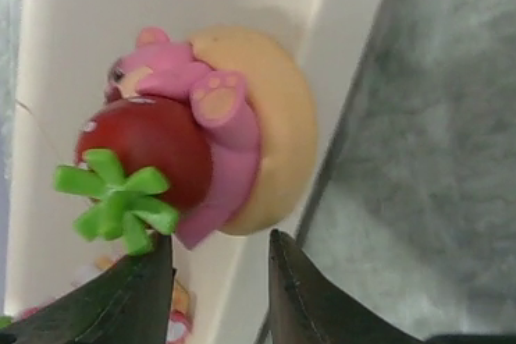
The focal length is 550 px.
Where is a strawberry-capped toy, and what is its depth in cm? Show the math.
Position in the image: (198, 148)
Opposite edges: (77, 142), (316, 137)
Apparent size = √((316 - 77)² + (142 - 137)²) = 239 px
Actual size ≈ 5.8 cm
Distance = focal length × actual size / apparent size = 550 × 5.8 / 239 = 13.3 cm
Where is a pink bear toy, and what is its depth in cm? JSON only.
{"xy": [164, 68], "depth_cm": 13.2}
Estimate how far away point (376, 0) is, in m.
0.140
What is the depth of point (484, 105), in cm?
13.1
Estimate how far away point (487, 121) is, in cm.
13.1
